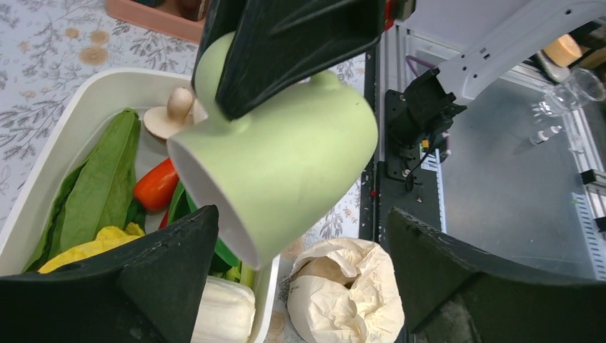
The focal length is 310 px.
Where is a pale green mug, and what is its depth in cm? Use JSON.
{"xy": [270, 164], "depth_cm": 13.1}
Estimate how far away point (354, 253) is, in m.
0.332
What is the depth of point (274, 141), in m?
0.134
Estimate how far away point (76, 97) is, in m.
0.370
